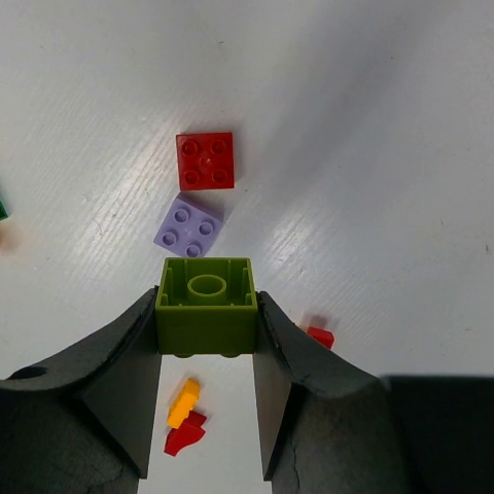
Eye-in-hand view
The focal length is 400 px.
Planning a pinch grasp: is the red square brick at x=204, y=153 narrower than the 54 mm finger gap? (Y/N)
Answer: Y
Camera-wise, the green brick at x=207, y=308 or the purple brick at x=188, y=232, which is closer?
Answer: the green brick
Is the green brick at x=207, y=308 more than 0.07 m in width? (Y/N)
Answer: N
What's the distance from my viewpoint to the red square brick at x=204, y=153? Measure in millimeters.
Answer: 225 mm
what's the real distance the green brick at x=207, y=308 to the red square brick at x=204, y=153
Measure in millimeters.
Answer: 123 mm
